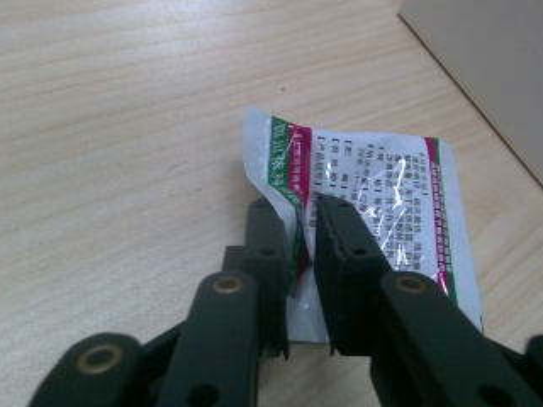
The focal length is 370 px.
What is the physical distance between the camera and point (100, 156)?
115 mm

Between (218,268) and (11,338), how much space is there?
0.176 feet

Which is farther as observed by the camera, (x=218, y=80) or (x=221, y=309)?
(x=218, y=80)

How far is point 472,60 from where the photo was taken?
15.6 cm

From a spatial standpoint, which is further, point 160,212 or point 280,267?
point 160,212

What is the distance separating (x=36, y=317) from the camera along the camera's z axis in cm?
9.1

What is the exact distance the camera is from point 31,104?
0.117m

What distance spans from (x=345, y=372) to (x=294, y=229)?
0.044 meters

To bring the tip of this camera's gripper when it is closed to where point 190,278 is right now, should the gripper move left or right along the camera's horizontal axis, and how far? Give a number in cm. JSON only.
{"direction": "left", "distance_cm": 3.0}

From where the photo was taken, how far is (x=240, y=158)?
0.126 meters

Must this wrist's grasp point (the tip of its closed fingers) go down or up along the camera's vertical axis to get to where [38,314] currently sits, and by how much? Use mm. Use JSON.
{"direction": "down", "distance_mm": 21}

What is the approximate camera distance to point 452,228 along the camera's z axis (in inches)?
4.86

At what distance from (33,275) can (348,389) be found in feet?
0.295

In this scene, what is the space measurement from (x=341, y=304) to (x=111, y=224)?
0.070 m

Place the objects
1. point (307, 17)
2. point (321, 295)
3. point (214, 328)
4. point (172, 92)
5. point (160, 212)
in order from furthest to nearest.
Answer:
point (307, 17) > point (172, 92) > point (160, 212) > point (321, 295) > point (214, 328)

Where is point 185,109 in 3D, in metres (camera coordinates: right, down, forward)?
(-0.030, -0.033, 0.130)

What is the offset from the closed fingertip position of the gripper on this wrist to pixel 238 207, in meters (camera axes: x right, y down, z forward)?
(-0.018, -0.006, 0.003)

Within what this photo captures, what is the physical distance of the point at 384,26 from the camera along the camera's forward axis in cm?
17.6

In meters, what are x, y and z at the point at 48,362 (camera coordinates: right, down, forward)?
(-0.054, 0.039, 0.088)

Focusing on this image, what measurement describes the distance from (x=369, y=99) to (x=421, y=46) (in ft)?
0.164

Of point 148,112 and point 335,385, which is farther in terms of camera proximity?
point 148,112

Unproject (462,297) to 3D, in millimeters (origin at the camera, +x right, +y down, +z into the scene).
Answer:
(56, 28, 109)

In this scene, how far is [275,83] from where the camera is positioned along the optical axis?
5.68 inches

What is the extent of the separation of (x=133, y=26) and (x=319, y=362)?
137 mm

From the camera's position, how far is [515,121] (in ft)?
0.490

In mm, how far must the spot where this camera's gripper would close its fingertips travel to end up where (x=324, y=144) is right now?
28

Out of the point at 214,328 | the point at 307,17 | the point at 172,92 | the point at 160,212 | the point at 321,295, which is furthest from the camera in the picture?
the point at 307,17
